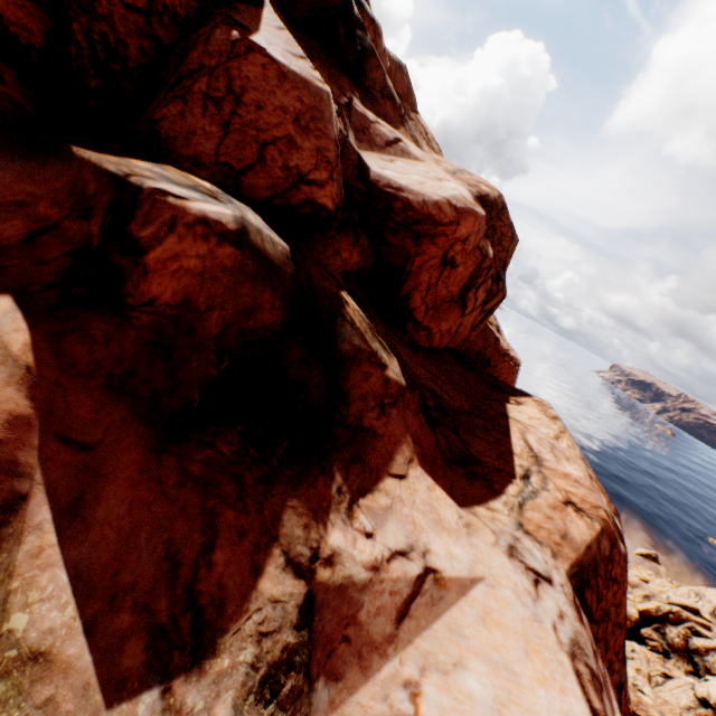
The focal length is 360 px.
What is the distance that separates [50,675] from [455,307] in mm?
15375

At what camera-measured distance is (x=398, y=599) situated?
23.1 ft

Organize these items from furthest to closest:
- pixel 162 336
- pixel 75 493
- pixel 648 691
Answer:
1. pixel 648 691
2. pixel 162 336
3. pixel 75 493

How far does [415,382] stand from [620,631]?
9.22 meters

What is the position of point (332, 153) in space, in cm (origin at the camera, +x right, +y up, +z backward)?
(-71, 575, -1008)

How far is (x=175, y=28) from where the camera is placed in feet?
31.3

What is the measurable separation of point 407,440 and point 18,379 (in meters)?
7.97

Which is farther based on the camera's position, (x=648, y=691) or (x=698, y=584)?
(x=698, y=584)

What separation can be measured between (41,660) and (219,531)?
7.79ft

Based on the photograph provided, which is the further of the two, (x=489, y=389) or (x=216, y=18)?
(x=489, y=389)

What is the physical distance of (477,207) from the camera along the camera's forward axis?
13.0m

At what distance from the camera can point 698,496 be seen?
79750 mm

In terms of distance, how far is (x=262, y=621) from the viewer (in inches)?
218

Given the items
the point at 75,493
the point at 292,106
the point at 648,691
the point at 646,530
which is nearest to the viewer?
the point at 75,493

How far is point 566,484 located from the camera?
11.3 meters

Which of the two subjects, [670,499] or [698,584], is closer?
[698,584]

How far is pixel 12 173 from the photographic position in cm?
584

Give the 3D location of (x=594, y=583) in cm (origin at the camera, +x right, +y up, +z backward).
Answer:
(644, -613, -974)

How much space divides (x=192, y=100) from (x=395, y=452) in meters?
10.1

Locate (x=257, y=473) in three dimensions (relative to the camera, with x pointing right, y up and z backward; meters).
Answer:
(-1.87, -2.17, -6.70)

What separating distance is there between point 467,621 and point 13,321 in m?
9.47

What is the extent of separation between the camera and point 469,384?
14578 mm

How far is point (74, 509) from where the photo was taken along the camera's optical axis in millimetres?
4715
